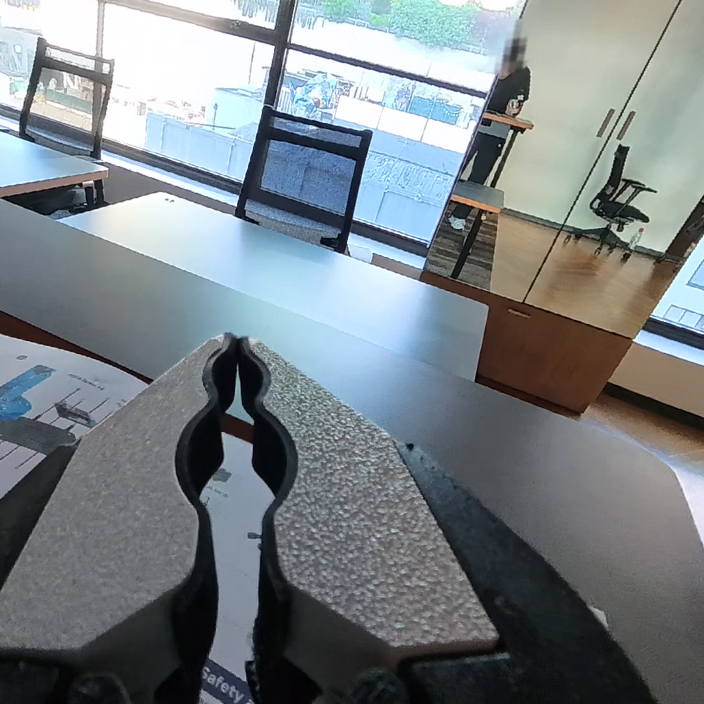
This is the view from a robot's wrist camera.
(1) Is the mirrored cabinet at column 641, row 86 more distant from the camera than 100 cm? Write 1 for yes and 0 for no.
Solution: 1
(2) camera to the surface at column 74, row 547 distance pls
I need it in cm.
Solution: around 6.8 cm
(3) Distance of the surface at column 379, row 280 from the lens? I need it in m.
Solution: around 1.786 m
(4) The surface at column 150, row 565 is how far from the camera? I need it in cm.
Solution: around 6.8 cm
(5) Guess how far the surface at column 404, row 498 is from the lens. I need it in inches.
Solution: around 3.4 in
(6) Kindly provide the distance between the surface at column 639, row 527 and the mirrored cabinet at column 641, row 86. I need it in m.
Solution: around 2.457 m
